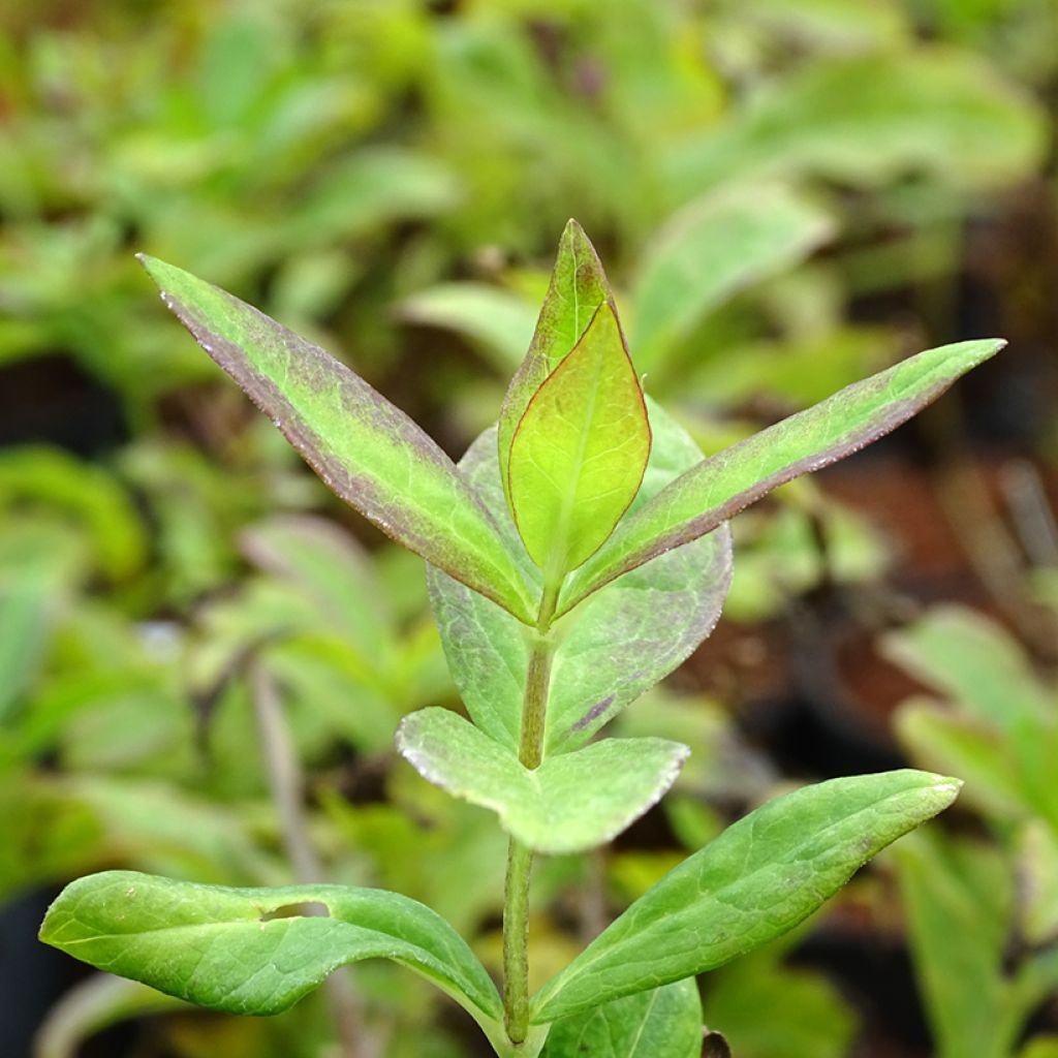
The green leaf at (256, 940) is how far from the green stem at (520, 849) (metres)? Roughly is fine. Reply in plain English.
The distance is about 0.03 meters.
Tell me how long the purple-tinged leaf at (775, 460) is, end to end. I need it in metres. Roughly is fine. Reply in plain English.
Around 0.06 meters, longest side.
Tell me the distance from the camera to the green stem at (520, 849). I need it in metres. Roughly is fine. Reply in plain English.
It's roughly 0.26 meters from the lens.
